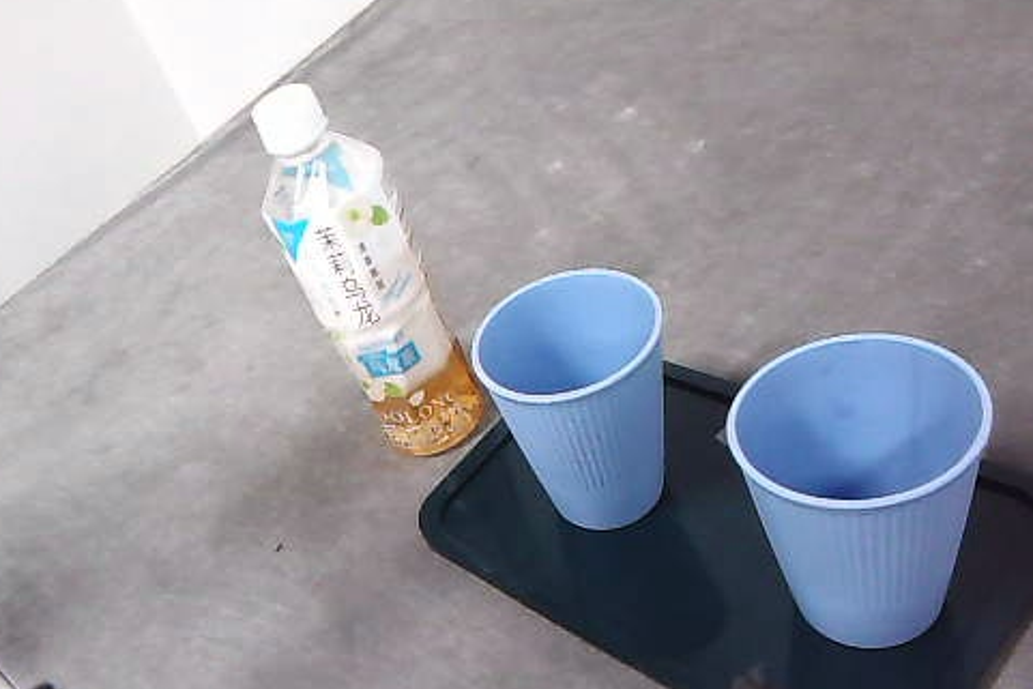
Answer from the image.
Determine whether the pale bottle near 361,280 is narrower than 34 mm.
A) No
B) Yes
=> A)
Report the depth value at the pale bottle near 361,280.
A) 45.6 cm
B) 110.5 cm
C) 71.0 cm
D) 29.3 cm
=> A)
